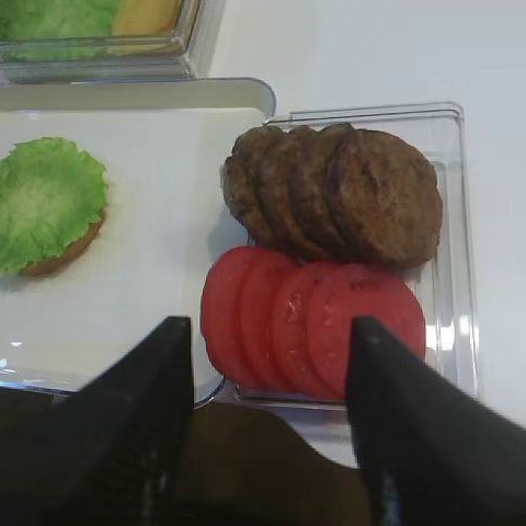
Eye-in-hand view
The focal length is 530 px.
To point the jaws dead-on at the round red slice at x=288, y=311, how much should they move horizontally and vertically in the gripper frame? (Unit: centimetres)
The in-plane displacement from the gripper axis to the round red slice at x=288, y=311 amounts to 1.1 cm right and 8.1 cm down.

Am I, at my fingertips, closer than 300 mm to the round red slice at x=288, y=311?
Yes

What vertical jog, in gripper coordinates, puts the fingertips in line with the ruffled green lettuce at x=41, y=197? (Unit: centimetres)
The up/down offset of the ruffled green lettuce at x=41, y=197 from the tool axis, in the end effector's frame, is 5.1 cm down.

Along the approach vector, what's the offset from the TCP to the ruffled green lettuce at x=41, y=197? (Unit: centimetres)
The forward offset of the ruffled green lettuce at x=41, y=197 from the gripper's fingertips along the tool axis is 29.9 cm.

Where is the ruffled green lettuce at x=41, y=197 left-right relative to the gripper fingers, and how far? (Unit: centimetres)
For the fingers to line up with the ruffled green lettuce at x=41, y=197, the hand should shift 17.7 cm left.

